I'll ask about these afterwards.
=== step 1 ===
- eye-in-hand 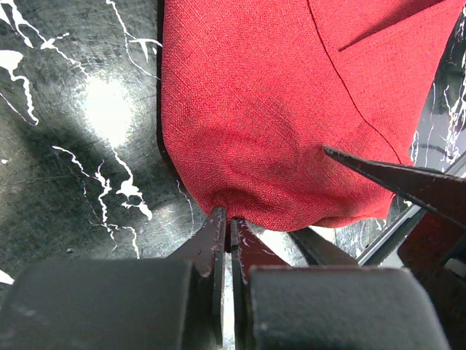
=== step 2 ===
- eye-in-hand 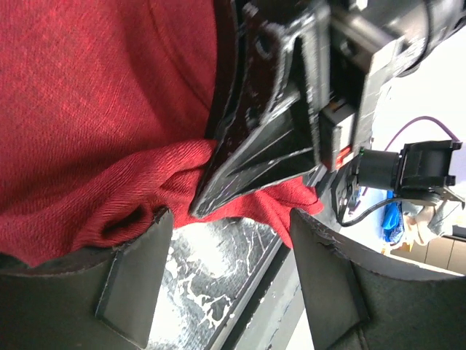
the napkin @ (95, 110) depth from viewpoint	0.122 m
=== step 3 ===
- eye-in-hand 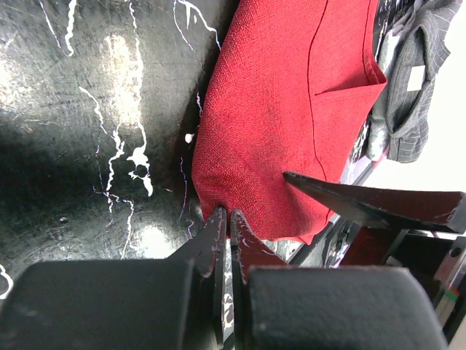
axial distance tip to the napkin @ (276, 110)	0.080 m
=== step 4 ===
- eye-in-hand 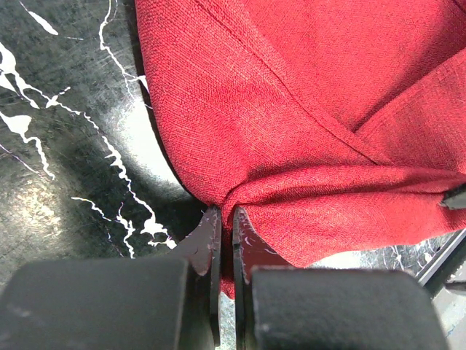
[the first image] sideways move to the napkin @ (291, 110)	right 0.038 m
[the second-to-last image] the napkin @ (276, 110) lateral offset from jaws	right 0.031 m
